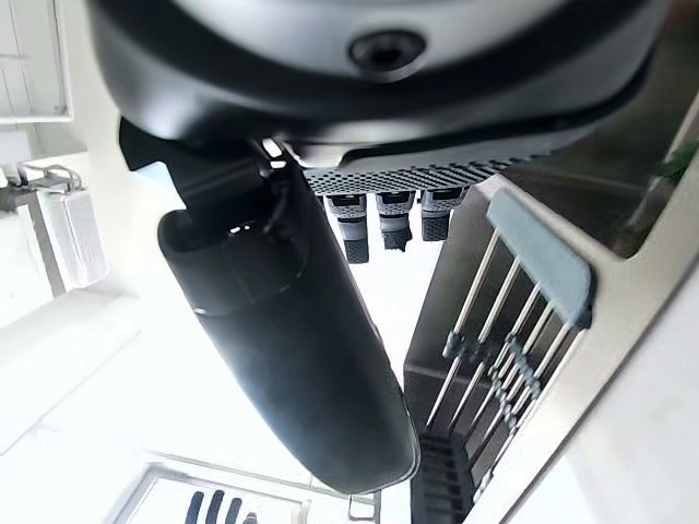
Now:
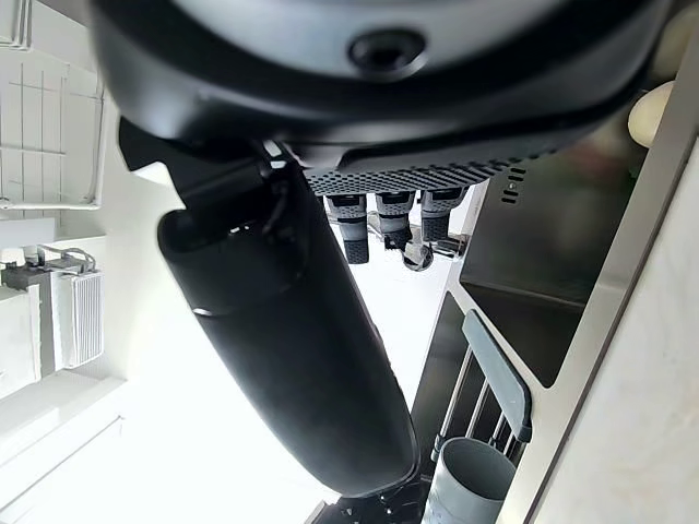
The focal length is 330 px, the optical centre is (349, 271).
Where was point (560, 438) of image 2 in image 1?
[646, 313]
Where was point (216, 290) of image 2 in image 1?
on the gripper
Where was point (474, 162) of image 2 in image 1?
on the gripper
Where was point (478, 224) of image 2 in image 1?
hidden
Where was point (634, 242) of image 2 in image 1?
out of view
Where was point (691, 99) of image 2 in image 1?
out of view
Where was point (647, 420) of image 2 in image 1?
out of view
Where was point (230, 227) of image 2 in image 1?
on the gripper
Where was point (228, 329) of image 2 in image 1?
on the gripper
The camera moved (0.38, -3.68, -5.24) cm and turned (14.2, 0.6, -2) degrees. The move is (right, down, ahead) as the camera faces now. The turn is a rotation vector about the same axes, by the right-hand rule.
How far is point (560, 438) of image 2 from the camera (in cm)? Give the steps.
Same point in image 1: (646, 313)
Lens distortion: small
Corrected for the turn = (646, 313) rotated by (-14.2, -0.6, 2) degrees = (657, 411)
Parallax in x = 657 - 560 = 97 px
Pixels from centre = 657 - 349 = 308 px
Depth = (focal length * move right - pixels from centre * move ahead) / parallax = (330 * 0.38 - 308 * (-5.24)) / 97 = (125.4 - (-1613.92)) / 97 = 1739.32 / 97 = 17.9 cm
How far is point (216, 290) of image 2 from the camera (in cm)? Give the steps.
Same point in image 1: it moves with the camera, so can't triangulate
Depth by eye ≈ 6.1 cm
